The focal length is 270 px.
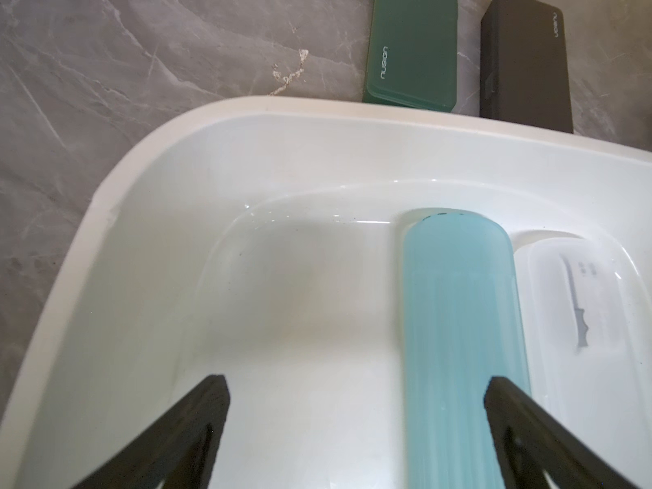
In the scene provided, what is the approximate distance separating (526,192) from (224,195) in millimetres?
178

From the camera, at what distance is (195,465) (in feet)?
0.289

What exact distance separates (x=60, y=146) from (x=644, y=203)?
367 mm

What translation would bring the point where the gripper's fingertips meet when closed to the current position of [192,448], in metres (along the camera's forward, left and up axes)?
(-0.010, 0.049, -0.008)

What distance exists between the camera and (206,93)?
20.0cm

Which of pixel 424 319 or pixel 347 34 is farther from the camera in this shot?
pixel 347 34

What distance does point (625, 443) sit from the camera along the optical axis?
15.8 centimetres

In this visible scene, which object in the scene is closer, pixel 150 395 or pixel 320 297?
pixel 150 395

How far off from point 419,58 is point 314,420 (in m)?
0.244

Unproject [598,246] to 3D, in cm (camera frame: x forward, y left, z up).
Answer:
(19.1, -21.1, -0.2)

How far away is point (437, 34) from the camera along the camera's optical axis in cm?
20.6

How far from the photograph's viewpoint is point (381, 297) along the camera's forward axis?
181 mm

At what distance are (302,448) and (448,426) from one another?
0.084 meters

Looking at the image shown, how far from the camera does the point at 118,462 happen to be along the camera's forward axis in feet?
0.222

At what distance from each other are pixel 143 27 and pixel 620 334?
1.306 feet

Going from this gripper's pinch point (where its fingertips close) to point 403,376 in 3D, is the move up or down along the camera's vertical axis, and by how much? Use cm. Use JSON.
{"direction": "down", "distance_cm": 3.0}

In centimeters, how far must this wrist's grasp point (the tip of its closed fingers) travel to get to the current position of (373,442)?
9.2

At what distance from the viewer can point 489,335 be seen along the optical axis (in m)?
0.162

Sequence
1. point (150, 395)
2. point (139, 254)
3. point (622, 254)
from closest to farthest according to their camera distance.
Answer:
point (139, 254), point (150, 395), point (622, 254)

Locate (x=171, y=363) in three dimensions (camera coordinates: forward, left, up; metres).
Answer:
(0.149, 0.078, -0.056)

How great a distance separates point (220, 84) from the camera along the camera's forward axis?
20.3 centimetres

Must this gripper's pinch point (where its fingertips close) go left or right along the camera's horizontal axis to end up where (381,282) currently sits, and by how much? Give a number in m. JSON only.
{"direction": "right", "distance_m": 0.029}

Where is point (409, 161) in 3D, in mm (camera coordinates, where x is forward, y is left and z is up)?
(137, -44, 41)

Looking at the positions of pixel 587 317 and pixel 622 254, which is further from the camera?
pixel 622 254

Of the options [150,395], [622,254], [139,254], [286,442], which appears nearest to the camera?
[139,254]

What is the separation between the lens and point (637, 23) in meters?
0.276

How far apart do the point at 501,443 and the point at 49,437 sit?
13.4cm
